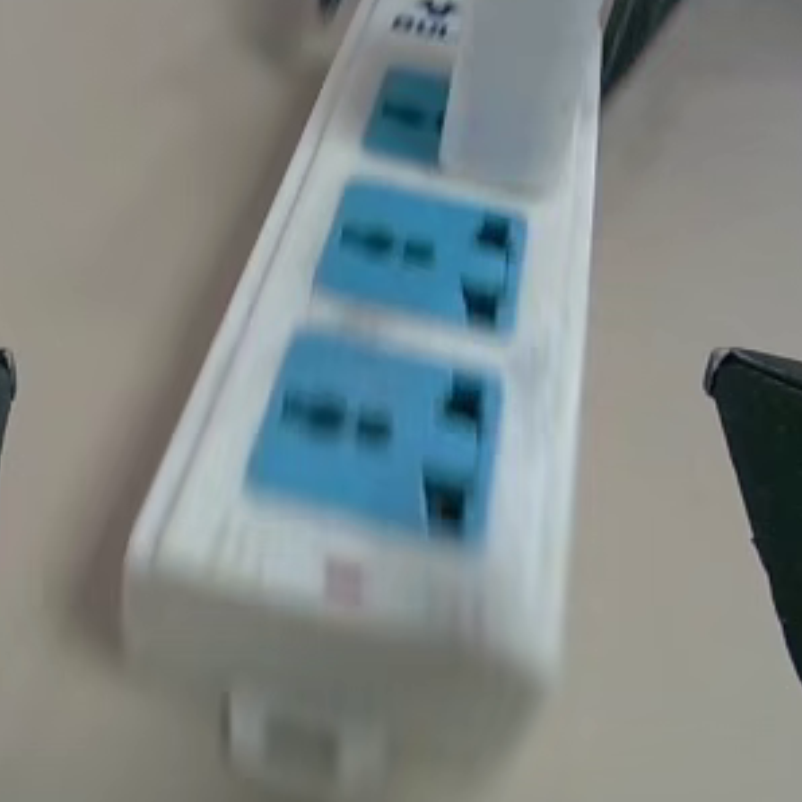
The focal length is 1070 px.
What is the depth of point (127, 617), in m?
0.150
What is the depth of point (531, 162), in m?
0.192
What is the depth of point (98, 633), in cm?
16.7
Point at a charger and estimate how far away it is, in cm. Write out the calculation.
Position in the image: (528, 22)
Edge pixels: (463, 20), (599, 41)
Size in the image = sqrt((599 - 463)^2 + (41 - 20)^2) = 138 px
Actual size: about 2.3 cm
Depth = focal length * actual size / size in the image = 1070 * 2.3 / 138 = 17.8 cm
